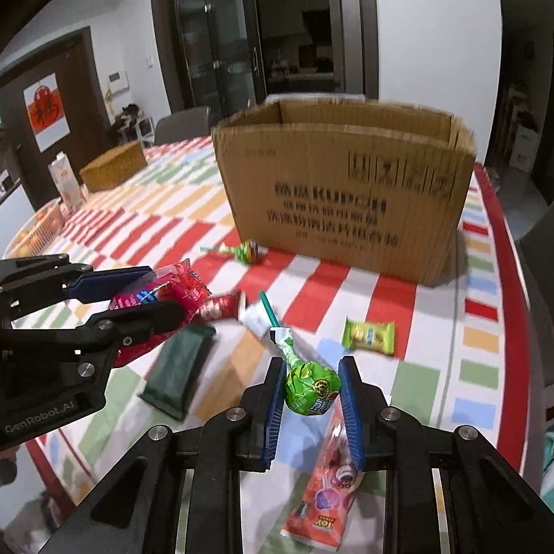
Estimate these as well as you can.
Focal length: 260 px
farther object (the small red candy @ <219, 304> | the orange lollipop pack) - the small red candy
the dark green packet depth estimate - 19.7 centimetres
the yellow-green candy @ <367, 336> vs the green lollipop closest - the green lollipop
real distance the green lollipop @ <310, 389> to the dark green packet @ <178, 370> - 15.1 centimetres
